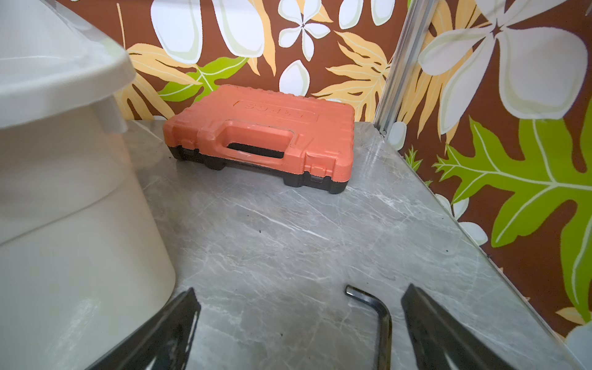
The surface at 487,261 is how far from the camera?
About 23.2 centimeters.

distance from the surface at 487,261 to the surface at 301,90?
About 40.2 centimeters.

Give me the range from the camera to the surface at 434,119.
About 37.7 centimeters.

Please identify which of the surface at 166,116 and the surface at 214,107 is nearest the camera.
The surface at 214,107.

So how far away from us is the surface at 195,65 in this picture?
About 39.5 centimeters.

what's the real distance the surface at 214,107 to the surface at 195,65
About 13.1 centimeters.

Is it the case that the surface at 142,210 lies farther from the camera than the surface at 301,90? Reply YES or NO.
NO.

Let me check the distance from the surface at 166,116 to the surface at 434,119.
About 53.3 centimeters.

